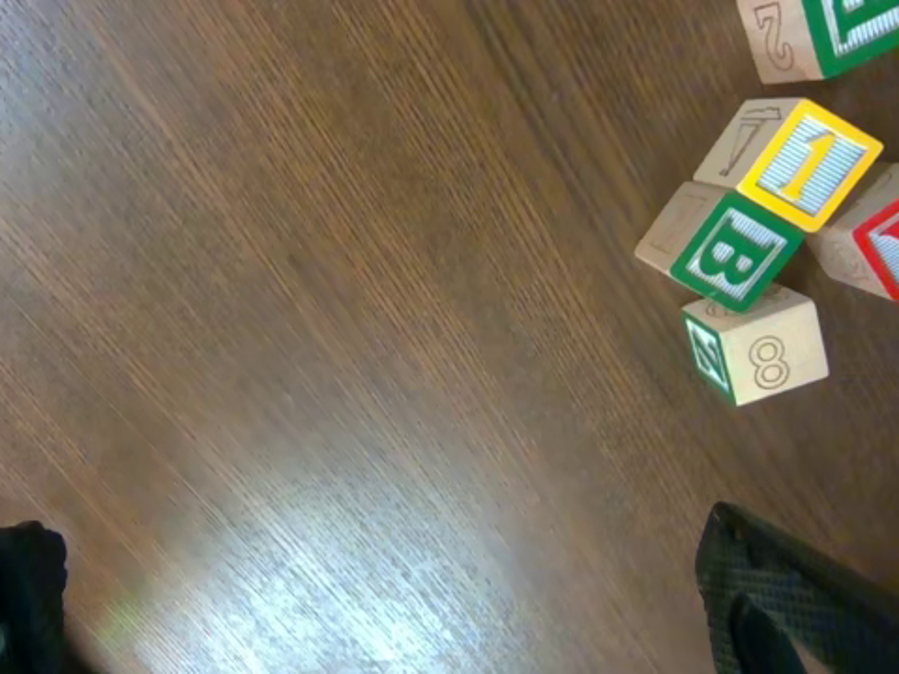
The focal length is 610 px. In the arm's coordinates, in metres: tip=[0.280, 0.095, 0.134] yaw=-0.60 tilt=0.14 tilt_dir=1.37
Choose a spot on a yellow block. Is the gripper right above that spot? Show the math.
Yellow block: at (821, 152)
Going straight down, the gripper lands at: (381, 305)
Offset right in the picture: about 0.130 m
Offset up in the picture: about 0.060 m
Picture right, in the arm's axes = (cos(yaw), sin(yaw)) = (cos(-0.60), sin(-0.60)) = (0.825, -0.565)
Picture up, in the arm's axes = (-sin(yaw), cos(yaw)) = (0.565, 0.825)
Move = offset right * picture right + offset up * picture up = 0.130 * (0.825, -0.565) + 0.060 * (0.565, 0.825) = (0.141, -0.024) m
New position = tip + move = (0.280, 0.095) + (0.141, -0.024) = (0.421, 0.071) m
Distance to move = sqrt(0.141^2 + (-0.024)^2) = 0.143 m
Lined up (within 0.02 m)? 0.143 >= 0.02, so no
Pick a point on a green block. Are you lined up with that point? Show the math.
Green block: at (742, 246)
Going straight down, the gripper lands at: (381, 305)
Offset right in the picture: about 0.113 m
Offset up in the picture: about 0.031 m
Picture right, in the arm's axes = (cos(yaw), sin(yaw)) = (cos(-0.60), sin(-0.60)) = (0.825, -0.565)
Picture up, in the arm's axes = (-sin(yaw), cos(yaw)) = (0.565, 0.825)
Move = offset right * picture right + offset up * picture up = 0.113 * (0.825, -0.565) + 0.031 * (0.565, 0.825) = (0.111, -0.038) m
New position = tip + move = (0.280, 0.095) + (0.111, -0.038) = (0.391, 0.057) m
Distance to move = sqrt(0.111^2 + (-0.038)^2) = 0.117 m
Lined up (within 0.02 m)? 0.117 >= 0.02, so no
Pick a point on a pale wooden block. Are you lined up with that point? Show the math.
Pale wooden block: at (688, 208)
Going straight down, the gripper lands at: (381, 305)
Offset right in the picture: about 0.101 m
Offset up in the picture: about 0.041 m
Picture right, in the arm's axes = (cos(yaw), sin(yaw)) = (cos(-0.60), sin(-0.60)) = (0.825, -0.565)
Picture up, in the arm's axes = (-sin(yaw), cos(yaw)) = (0.565, 0.825)
Move = offset right * picture right + offset up * picture up = 0.101 * (0.825, -0.565) + 0.041 * (0.565, 0.825) = (0.106, -0.023) m
New position = tip + move = (0.280, 0.095) + (0.106, -0.023) = (0.386, 0.072) m
Distance to move = sqrt(0.106^2 + (-0.023)^2) = 0.108 m
Lined up (within 0.02 m)? 0.108 >= 0.02, so no
